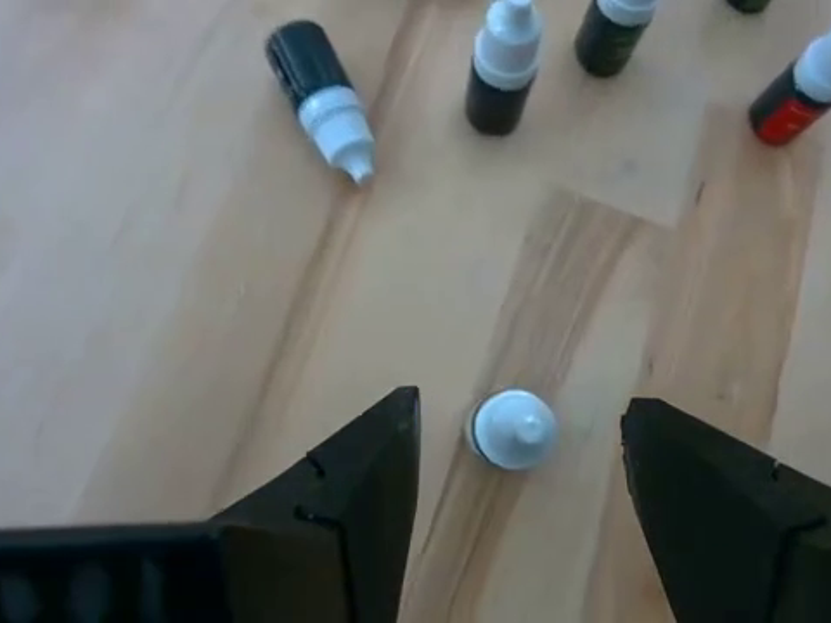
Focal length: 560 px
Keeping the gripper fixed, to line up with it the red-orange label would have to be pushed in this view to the left.
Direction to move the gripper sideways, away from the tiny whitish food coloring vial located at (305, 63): right.
